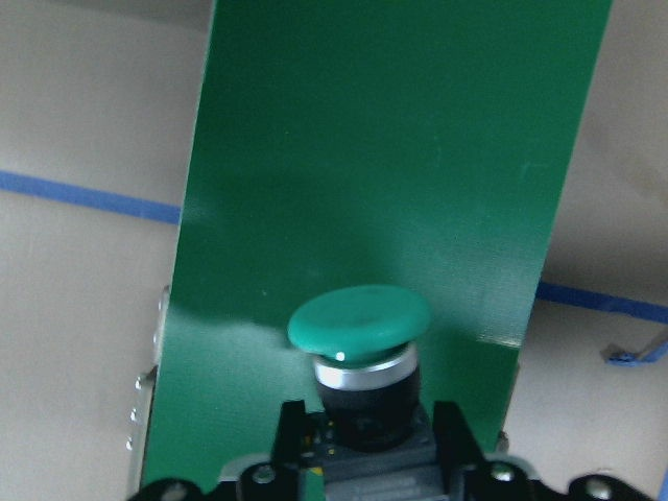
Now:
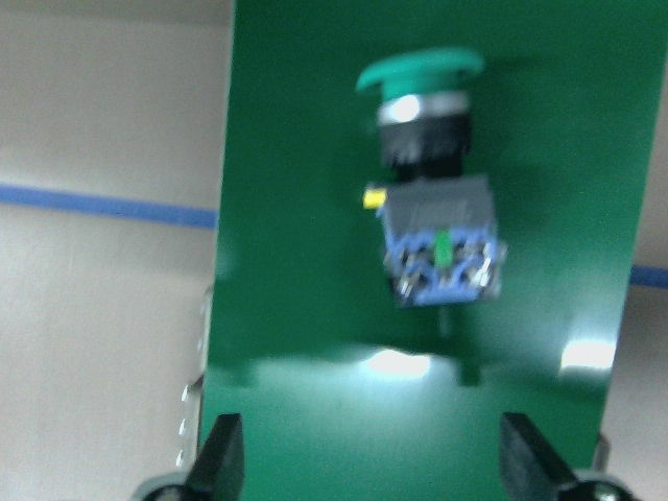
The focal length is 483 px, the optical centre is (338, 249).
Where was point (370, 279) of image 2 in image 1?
hidden
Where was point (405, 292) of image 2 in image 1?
moved
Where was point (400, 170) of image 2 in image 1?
moved
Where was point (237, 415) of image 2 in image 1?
on the gripper
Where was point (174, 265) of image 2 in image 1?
[135, 256]
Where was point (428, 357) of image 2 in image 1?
hidden
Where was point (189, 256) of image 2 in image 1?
[150, 248]
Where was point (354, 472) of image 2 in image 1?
hidden
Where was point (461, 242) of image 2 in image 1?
moved
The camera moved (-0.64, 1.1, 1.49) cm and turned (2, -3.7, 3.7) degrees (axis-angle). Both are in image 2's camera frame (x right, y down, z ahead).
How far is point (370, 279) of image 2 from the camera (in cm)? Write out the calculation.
Match in image 1: hidden, so can't triangulate
Estimated depth ≈ 17.2 cm
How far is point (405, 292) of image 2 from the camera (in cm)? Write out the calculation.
Match in image 1: it moved, so can't triangulate
Estimated depth ≈ 15.7 cm
